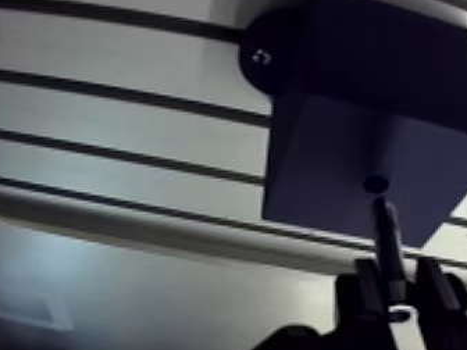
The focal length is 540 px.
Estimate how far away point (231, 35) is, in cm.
23.2
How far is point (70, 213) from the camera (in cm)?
34.9
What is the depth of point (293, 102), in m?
0.19
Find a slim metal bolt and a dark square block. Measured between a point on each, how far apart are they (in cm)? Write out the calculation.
Slim metal bolt: at (387, 231), depth ≈ 18.6 cm
Dark square block: at (382, 97), depth ≈ 17.5 cm
Gap across the image ≈ 4.5 cm
Depth gap = 18.6 - 17.5 = 1.1 cm
Distance = √(gap across the image² + depth gap²) = √(4.5² + 1.1²) = 4.6 cm
